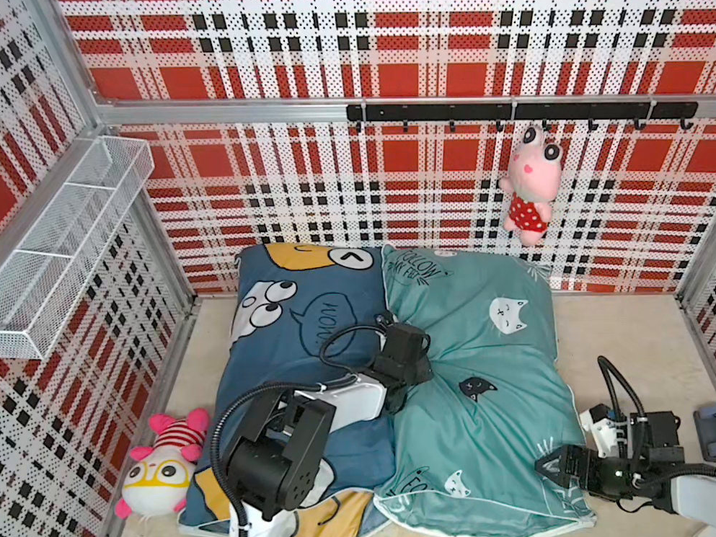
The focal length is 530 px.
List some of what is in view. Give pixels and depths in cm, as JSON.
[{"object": "blue cartoon pillowcase pillow", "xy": [302, 313], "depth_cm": 99.7}]
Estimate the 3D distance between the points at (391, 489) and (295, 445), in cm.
32.6
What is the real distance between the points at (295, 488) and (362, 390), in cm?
18.6
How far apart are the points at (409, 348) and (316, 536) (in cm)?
35.0
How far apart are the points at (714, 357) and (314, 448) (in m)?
0.98
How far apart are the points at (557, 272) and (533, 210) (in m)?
0.31
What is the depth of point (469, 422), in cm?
91.4
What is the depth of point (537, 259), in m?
1.23
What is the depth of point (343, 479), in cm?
86.4
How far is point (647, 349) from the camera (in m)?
1.13
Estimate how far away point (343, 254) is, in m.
1.13
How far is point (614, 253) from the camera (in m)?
1.21
